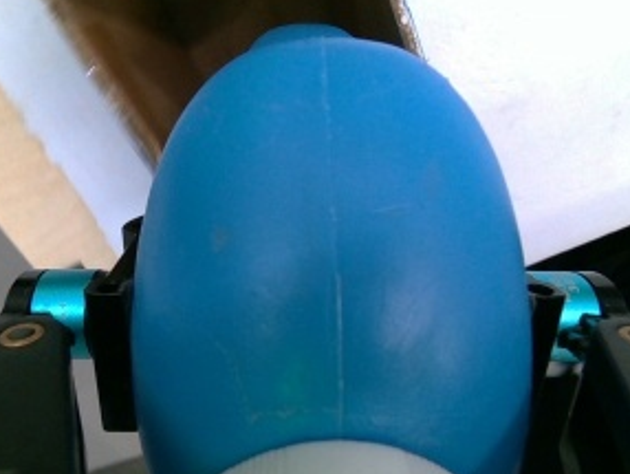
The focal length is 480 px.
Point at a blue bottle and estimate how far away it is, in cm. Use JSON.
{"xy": [333, 303], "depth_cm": 6.4}
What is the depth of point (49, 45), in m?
0.307
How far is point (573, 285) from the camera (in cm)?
8.8
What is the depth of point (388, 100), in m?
0.074
